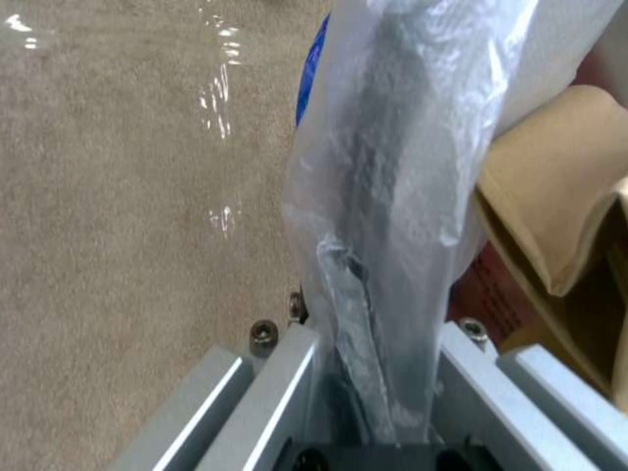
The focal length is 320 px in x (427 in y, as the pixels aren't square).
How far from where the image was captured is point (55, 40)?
1.207 ft

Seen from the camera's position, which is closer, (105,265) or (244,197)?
(105,265)

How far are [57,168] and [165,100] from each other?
131 millimetres

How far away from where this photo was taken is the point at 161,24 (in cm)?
41.5

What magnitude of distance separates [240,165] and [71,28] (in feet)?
0.75

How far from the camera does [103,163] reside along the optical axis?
0.36 meters

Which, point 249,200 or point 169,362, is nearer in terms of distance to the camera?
point 169,362

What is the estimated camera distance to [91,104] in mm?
369

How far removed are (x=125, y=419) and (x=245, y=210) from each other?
21.2 cm

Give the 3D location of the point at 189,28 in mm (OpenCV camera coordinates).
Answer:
(-166, -208, 427)

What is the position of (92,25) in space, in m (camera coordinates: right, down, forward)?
(-0.268, -0.191, 0.385)

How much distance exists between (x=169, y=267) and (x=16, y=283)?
0.460 ft

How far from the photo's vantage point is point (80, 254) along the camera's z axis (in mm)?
338

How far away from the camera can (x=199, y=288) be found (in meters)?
0.37

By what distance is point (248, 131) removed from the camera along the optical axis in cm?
43.0

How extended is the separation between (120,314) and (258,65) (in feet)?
0.98

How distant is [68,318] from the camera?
0.32m

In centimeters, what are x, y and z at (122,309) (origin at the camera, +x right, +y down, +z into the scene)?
(-20.5, 6.0, 34.2)

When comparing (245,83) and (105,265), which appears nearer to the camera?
(105,265)

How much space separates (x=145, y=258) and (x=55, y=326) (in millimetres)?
95

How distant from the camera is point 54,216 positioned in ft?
1.10
